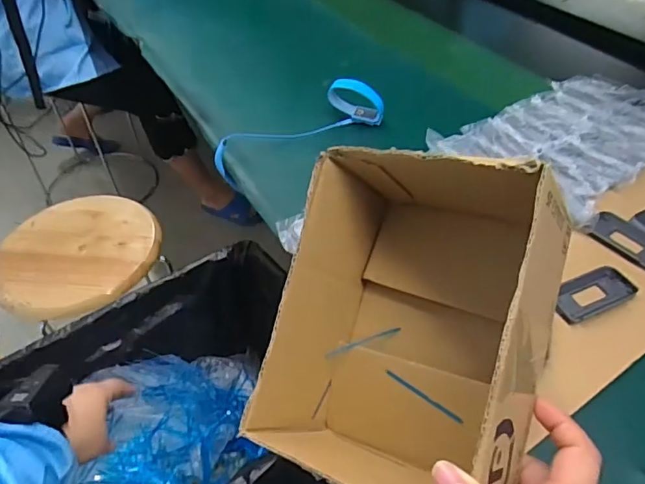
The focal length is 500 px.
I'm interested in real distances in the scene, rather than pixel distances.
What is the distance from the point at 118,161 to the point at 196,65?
3.399ft

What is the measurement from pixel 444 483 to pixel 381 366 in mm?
136

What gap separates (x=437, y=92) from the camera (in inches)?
29.70

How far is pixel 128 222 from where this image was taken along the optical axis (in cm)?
96.2

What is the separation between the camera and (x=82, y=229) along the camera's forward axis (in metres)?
0.940

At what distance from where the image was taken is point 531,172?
265 mm

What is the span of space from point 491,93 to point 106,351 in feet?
2.098

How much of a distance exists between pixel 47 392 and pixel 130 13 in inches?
30.80

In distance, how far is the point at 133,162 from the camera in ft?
5.754

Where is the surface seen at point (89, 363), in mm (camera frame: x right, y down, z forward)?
(-302, 157, 654)

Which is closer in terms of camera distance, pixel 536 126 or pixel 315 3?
pixel 536 126

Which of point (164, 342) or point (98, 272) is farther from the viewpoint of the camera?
point (98, 272)

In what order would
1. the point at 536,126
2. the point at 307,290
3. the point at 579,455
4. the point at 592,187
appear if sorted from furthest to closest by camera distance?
the point at 536,126, the point at 592,187, the point at 307,290, the point at 579,455

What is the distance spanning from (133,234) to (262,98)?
1.239 feet

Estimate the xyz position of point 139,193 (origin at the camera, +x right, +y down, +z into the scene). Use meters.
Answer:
(-0.608, -0.161, 1.680)

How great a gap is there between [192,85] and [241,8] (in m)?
0.268

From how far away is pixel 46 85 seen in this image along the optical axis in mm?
1249

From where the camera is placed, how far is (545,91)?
68.7 centimetres

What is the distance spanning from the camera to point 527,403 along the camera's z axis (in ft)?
1.017

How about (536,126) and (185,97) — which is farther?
(185,97)

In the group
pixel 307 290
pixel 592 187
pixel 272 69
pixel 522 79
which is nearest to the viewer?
pixel 307 290

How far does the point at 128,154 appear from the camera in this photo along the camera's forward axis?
176.4cm

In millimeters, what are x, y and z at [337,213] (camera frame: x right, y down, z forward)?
(11, -21, 367)
